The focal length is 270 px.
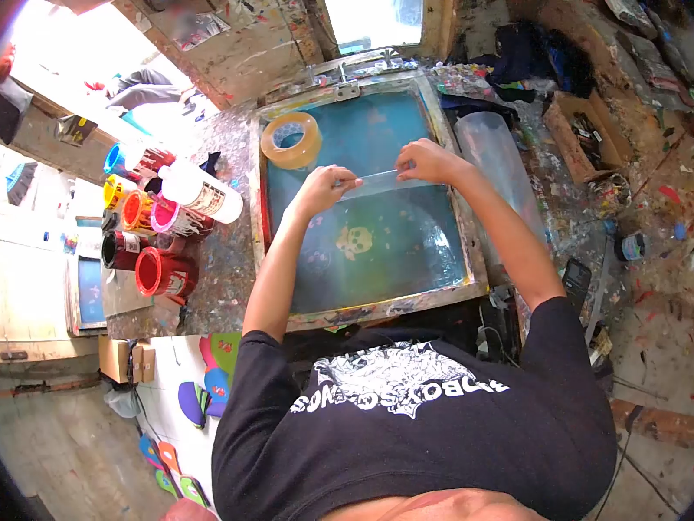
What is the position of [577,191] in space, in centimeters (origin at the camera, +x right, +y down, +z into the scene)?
(55.3, -16.8, 44.5)

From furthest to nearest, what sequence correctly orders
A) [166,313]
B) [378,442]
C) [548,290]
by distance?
[166,313]
[548,290]
[378,442]

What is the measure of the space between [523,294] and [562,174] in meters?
0.382

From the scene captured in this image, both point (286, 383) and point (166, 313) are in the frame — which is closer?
point (286, 383)

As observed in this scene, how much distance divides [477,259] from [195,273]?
643mm

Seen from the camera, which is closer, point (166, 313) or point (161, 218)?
point (161, 218)

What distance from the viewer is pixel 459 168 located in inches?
15.40

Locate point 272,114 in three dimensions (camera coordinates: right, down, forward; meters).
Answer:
(-0.191, -0.367, 0.582)

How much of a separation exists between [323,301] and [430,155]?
34.7 cm

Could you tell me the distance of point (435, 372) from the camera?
287 mm

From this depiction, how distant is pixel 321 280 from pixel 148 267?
1.337 ft

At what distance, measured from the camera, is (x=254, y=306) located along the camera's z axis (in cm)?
40.6

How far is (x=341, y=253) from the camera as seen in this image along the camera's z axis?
542 millimetres

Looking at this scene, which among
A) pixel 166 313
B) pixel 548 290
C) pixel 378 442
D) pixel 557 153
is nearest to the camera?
pixel 378 442

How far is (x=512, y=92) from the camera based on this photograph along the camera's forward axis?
503 millimetres

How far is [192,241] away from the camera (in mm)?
588

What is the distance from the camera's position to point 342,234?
0.545 m

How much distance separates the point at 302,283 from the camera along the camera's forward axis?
550mm

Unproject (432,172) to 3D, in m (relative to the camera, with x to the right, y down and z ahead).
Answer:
(0.142, -0.148, 0.414)

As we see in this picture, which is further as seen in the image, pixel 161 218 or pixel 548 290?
pixel 161 218

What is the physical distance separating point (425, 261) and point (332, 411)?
0.356 metres

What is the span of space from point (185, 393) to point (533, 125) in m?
1.921

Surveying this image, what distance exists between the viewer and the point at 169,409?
47.35 inches
